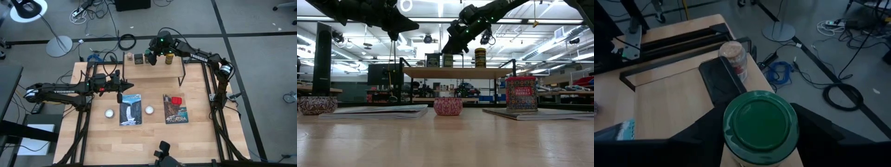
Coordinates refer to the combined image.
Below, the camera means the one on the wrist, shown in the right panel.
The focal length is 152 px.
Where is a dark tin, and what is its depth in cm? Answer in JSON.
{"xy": [721, 83], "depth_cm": 13.9}
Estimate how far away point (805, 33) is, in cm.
179.8
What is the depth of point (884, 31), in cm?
171.0
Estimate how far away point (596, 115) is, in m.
0.371
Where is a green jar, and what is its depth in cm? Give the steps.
Pixel: (759, 125)
Opposite edges: (722, 127), (798, 127)
Size in pixels = 798 − 722 = 76 px
Physical size ≈ 4.2 cm
Distance = focal length × physical size ÷ size in pixels = 152 × 4.2 ÷ 76 = 8.4 cm
